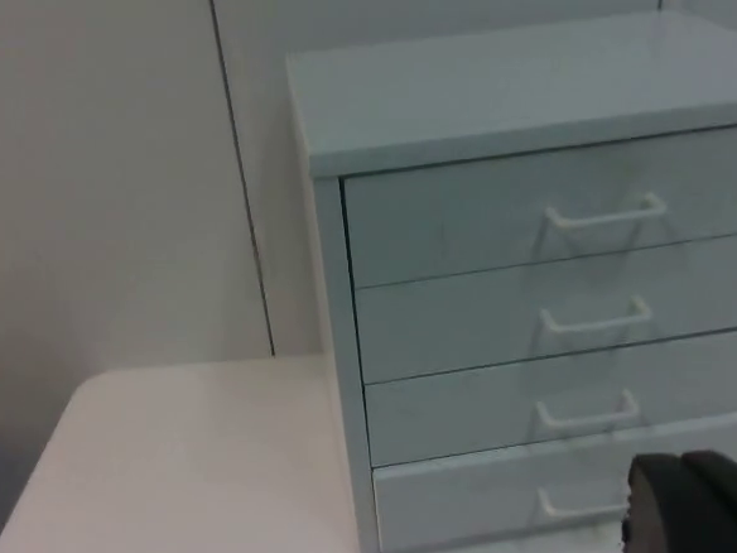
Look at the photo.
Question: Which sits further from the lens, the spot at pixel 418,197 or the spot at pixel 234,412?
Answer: The spot at pixel 234,412.

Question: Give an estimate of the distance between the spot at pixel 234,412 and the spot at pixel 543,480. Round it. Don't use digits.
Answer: Thirteen inches.

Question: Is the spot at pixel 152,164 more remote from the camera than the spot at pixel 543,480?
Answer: Yes.

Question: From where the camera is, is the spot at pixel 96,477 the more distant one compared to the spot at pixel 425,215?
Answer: Yes.

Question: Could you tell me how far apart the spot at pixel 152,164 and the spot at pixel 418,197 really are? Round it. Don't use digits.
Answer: Fifteen inches.

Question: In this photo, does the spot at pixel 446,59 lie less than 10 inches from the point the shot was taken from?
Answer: No.

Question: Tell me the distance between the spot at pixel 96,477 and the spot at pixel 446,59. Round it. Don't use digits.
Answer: Nineteen inches.

